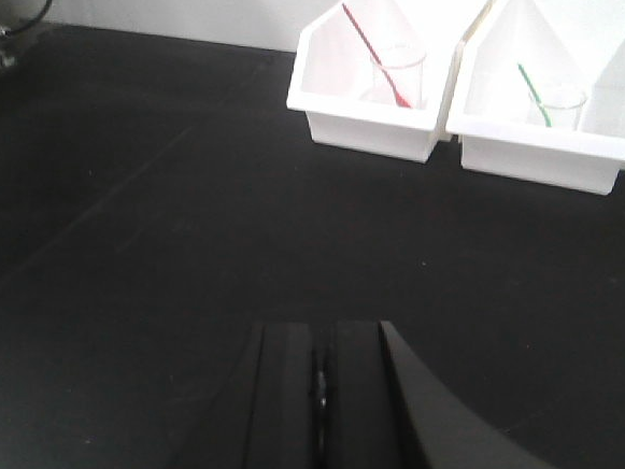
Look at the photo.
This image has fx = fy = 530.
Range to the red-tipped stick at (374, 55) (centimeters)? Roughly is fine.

54 cm.

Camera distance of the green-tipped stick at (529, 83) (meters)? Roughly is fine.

0.46 m.

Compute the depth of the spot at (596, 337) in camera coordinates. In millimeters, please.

359 mm.

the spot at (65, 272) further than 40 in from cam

No.

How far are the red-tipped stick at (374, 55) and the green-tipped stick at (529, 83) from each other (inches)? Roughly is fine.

6 in.

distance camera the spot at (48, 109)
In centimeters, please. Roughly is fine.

69 cm.

